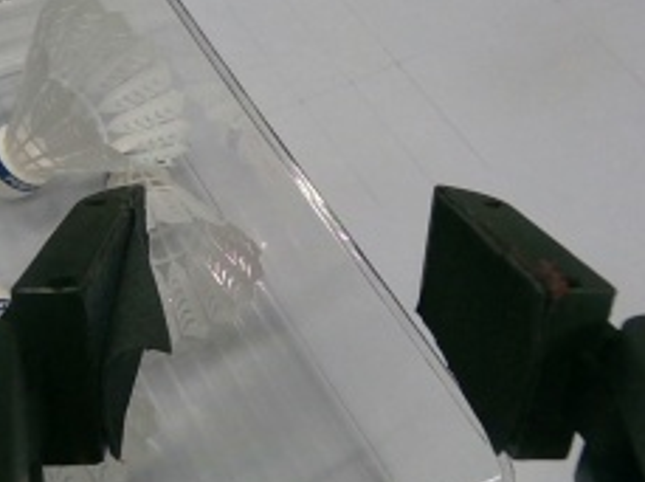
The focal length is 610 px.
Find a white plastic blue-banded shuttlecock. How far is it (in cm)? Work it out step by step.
Pixel: (83, 139)
Opposite edges: (22, 86), (182, 154)
Size in the image = sqrt((182 - 22)^2 + (154 - 86)^2) = 174 px
Physical size: about 5.8 cm
Distance from the camera = focal length * physical size / size in the image = 610 * 5.8 / 174 = 20.3 cm
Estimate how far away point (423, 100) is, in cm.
30.6
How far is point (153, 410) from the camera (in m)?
0.221
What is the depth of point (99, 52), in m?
0.224
